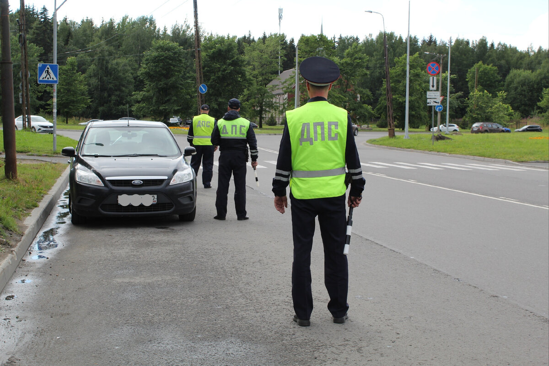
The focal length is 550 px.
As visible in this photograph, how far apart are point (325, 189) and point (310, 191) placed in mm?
108

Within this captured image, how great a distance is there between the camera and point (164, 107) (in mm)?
70750

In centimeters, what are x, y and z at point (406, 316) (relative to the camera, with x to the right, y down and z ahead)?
(108, 109, 452)

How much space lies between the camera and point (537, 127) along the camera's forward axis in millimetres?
67000

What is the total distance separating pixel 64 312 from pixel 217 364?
1.65 meters

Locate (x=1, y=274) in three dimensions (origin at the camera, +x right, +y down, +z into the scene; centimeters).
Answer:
(-251, 84, 509)

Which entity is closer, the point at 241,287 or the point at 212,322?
the point at 212,322

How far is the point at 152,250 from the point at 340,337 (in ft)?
10.9

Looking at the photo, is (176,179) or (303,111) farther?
(176,179)

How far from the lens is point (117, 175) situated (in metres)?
7.80

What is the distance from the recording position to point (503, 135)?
1639 inches

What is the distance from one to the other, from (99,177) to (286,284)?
3767mm

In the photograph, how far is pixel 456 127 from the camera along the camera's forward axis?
2827 inches

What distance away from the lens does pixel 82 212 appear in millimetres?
7824

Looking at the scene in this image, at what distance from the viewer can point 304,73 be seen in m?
4.05

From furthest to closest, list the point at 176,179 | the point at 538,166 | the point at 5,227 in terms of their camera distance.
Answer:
1. the point at 538,166
2. the point at 176,179
3. the point at 5,227

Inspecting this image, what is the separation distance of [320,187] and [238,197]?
16.2 ft

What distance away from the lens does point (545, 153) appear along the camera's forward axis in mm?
25625

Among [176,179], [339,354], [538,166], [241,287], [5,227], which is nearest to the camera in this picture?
[339,354]

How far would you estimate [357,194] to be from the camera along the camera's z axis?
422cm

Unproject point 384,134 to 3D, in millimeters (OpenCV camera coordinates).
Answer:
(12288, -5441, 61656)

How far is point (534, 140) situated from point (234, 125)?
28839mm

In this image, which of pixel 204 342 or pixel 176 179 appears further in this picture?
pixel 176 179
